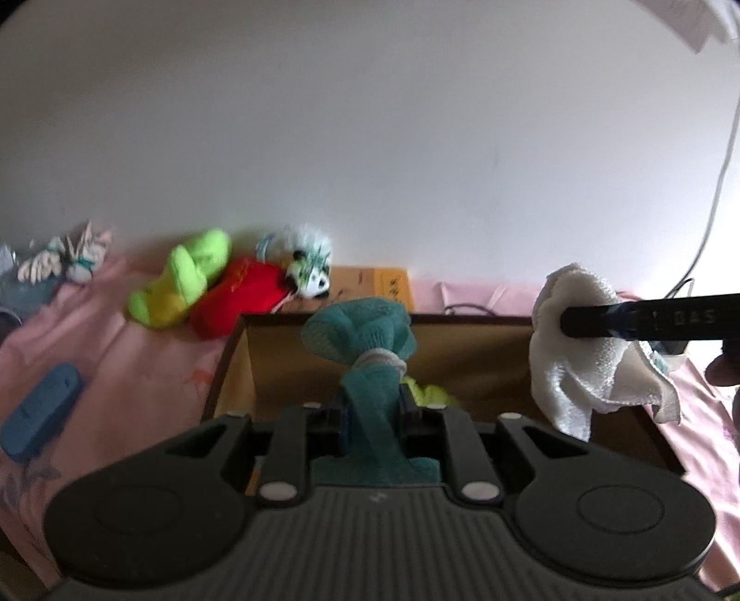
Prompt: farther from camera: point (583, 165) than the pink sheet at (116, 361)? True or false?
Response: true

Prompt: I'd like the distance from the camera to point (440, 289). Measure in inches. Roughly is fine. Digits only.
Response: 22

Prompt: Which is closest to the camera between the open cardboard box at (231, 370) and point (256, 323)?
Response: open cardboard box at (231, 370)

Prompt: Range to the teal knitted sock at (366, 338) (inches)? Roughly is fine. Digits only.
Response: 6

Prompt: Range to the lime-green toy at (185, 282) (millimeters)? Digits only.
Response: 370

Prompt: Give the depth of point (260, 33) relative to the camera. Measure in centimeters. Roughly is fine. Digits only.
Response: 34

